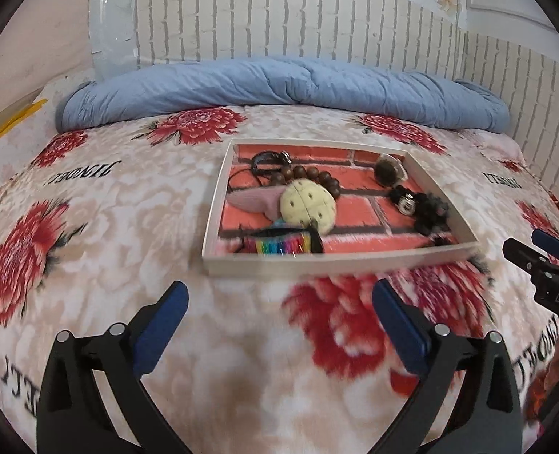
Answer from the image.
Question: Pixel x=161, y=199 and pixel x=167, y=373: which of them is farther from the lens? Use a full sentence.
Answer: When pixel x=161, y=199 and pixel x=167, y=373 are compared by camera distance, the farther is pixel x=161, y=199.

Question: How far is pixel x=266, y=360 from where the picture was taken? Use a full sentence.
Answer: Pixel x=266, y=360 sits 154 mm from the camera.

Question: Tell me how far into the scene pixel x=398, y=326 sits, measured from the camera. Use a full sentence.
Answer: Pixel x=398, y=326 lies at roughly 79 mm from the camera.

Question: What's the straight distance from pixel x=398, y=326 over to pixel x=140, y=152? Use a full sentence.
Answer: The estimated distance from pixel x=140, y=152 to pixel x=398, y=326 is 508 mm.

